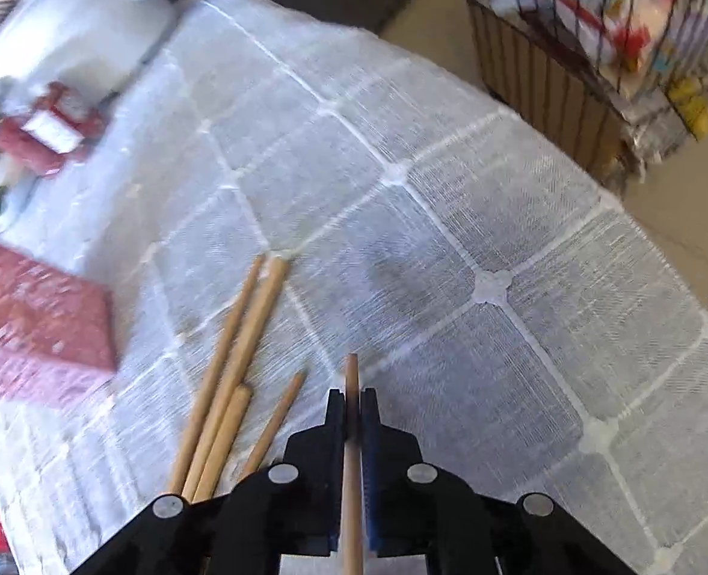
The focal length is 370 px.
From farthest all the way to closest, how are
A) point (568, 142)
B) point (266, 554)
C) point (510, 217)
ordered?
point (568, 142), point (510, 217), point (266, 554)

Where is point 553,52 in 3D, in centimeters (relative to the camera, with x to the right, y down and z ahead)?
(20.5, -24.8, 28.5)

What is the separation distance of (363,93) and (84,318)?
216 millimetres

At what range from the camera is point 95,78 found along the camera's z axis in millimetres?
278

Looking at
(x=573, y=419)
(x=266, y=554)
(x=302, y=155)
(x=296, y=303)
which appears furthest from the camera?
(x=302, y=155)

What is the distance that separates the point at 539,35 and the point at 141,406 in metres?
0.478

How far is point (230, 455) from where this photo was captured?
0.494 ft

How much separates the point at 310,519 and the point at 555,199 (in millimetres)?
149

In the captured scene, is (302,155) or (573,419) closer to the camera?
(573,419)

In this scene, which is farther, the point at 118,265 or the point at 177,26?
the point at 177,26

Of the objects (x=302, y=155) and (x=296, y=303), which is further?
(x=302, y=155)

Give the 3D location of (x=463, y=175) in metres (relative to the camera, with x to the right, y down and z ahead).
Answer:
(0.049, -0.051, 0.157)

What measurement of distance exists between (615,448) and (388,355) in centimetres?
9.8

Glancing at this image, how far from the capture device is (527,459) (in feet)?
0.366

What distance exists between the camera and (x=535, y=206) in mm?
142

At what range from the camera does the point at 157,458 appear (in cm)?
16.3

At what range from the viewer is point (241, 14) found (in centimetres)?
28.2

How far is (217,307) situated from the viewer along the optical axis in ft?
0.587

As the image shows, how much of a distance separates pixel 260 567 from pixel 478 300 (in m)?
0.118

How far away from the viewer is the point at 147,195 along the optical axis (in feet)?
0.761

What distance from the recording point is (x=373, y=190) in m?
0.170

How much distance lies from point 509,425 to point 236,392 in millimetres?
115

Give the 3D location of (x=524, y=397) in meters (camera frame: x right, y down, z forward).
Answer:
(0.062, 0.039, 0.120)
